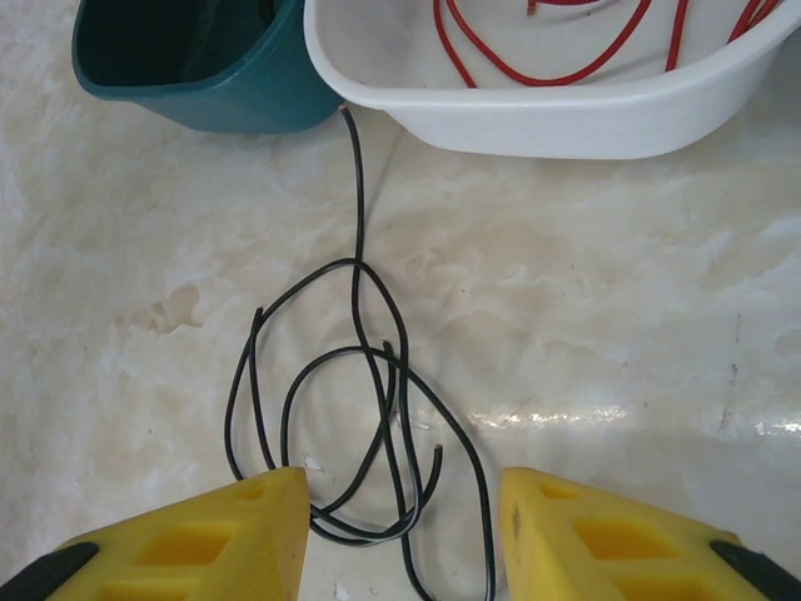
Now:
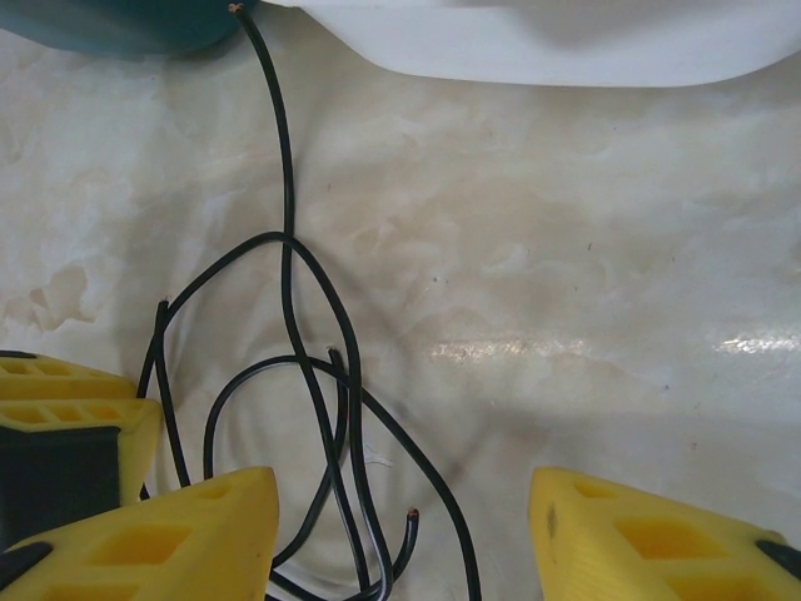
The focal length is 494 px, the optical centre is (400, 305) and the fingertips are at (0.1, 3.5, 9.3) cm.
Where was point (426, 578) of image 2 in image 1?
[449, 513]
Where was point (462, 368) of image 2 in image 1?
[482, 353]
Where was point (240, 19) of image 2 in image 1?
[345, 115]
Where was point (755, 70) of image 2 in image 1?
[680, 148]
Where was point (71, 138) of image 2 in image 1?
[197, 192]
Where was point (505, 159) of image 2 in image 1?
[515, 207]
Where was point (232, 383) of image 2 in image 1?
[306, 369]
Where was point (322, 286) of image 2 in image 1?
[383, 295]
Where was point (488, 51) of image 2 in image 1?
[501, 136]
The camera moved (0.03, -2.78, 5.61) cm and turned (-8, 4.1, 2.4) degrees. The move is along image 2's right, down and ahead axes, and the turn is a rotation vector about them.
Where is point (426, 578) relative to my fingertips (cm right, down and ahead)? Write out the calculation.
Same point in image 1: (449, 513)
Lens distortion: small
Corrected for the turn = (449, 513) rotated by (8, -4.1, -2.4) degrees = (419, 434)
Shift in y = 434 - 578 = -144 px
Pixels from centre = 434 - 305 = 129 px
Depth = (focal length · move down - pixels from centre · move ahead) / shift = (494 · (-2.78) - 129 · 5.61) / (-144) = (-1373.32 - 723.69) / (-144) = -2097.01 / (-144) = 14.6 cm
Right of the camera = (x - centre x) · depth / focal length = (426 - 400) · 14.6 / 494 = 0.8 cm
Down from the camera = (y - centre y) · depth / focal length = (578 - 305) · 14.6 / 494 = 8.1 cm
From the fingertips = (right, down, depth) - fingertips = (0.8, 8.1, 14.6) - (0.1, 3.5, 9.3) = (0.7, 4.6, 5.3) cm
Between the fingers? no
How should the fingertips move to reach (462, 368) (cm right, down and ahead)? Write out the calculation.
Same point in image 1: (482, 353)
Lens distortion: small
Corrected for the turn = (482, 353) rotated by (8, -4.1, -2.4) degrees = (446, 281)
Shift in y = 281 - 368 = -87 px
Pixels from centre = 281 - 305 = -24 px
Depth = (focal length · move down - pixels from centre · move ahead) / shift = (494 · (-2.78) - (-24) · 5.61) / (-87) = (-1373.32 - (-134.64)) / (-87) = -1238.68 / (-87) = 14.2 cm
Right of the camera = (x - centre x) · depth / focal length = (462 - 400) · 14.2 / 494 = 1.8 cm
Down from the camera = (y - centre y) · depth / focal length = (368 - 305) · 14.2 / 494 = 1.8 cm
From the fingertips = (right, down, depth) - fingertips = (1.8, 1.8, 14.2) - (0.1, 3.5, 9.3) = (1.7, -1.7, 4.9) cm
Between the fingers? no
